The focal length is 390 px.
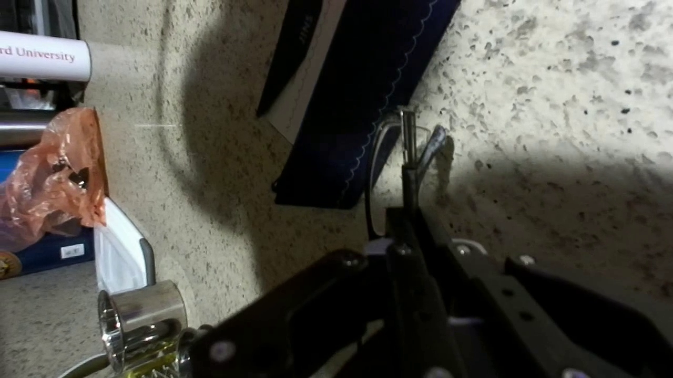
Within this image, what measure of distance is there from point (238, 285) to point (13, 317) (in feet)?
1.846

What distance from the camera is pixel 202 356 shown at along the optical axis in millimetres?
81

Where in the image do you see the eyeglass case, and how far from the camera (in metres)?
(363, 100), 0.211 metres

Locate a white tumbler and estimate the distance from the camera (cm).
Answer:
(42, 58), 64.6 cm

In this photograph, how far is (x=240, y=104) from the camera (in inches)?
14.21

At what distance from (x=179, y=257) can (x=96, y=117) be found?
0.379m

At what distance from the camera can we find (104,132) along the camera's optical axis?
694 millimetres

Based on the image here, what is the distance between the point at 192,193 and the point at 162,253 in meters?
0.160

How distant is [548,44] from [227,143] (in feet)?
0.978

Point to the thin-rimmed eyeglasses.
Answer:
(369, 183)

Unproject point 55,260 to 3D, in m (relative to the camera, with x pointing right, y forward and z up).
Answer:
(-0.597, 0.808, -0.149)

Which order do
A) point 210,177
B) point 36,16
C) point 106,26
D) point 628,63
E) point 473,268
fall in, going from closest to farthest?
point 473,268
point 628,63
point 210,177
point 106,26
point 36,16

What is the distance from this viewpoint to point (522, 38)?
180mm

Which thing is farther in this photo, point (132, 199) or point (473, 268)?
point (132, 199)

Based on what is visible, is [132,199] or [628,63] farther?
[132,199]

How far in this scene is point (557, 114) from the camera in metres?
0.173

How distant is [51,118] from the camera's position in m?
0.725

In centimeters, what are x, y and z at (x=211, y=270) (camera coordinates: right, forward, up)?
(-15.3, 45.5, -9.6)

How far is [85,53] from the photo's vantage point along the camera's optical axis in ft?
2.286

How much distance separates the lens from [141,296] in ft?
1.671
